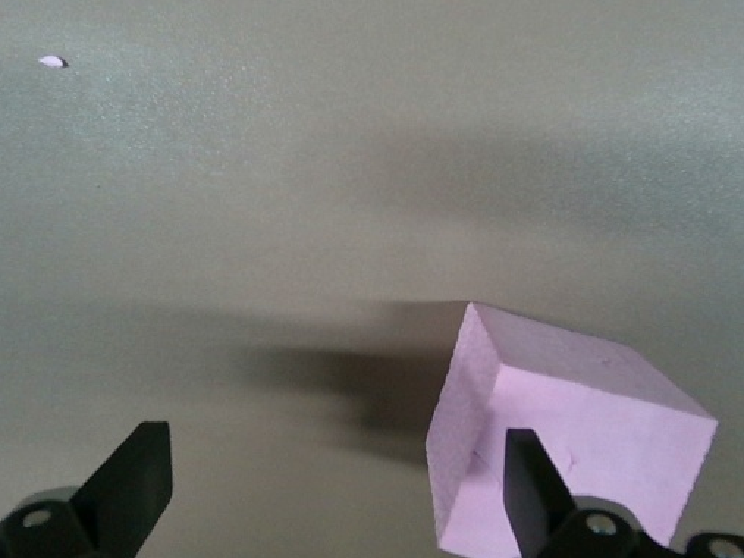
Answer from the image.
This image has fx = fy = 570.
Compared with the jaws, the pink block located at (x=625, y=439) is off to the right.
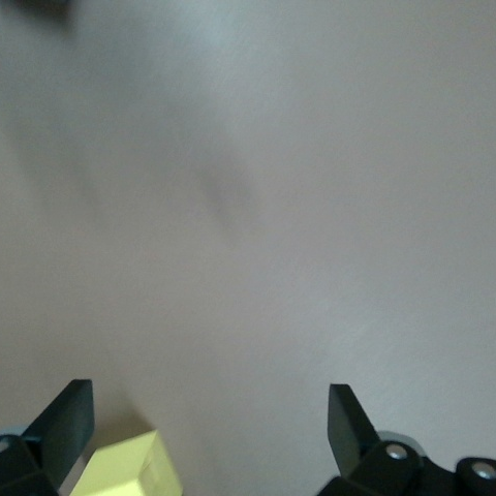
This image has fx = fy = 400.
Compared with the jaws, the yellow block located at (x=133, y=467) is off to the left.
